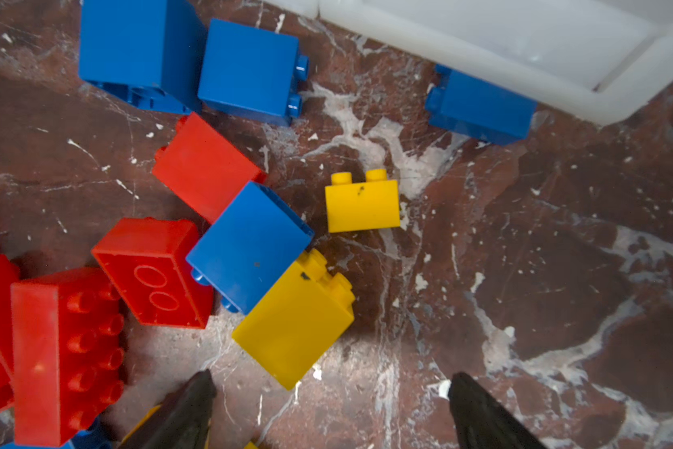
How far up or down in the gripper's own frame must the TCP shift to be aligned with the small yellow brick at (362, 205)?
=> up by 4.2 cm
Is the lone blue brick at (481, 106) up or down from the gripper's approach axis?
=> up
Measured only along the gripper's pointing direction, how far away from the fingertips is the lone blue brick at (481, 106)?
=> 6.2 cm
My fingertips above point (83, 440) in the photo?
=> yes
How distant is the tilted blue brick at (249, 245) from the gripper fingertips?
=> 5.4 cm
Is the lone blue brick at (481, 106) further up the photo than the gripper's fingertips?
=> yes
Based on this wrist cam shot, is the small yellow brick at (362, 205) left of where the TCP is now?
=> no
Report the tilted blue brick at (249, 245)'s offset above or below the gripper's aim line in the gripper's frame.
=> up by 3.4 cm
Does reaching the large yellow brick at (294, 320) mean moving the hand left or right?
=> left
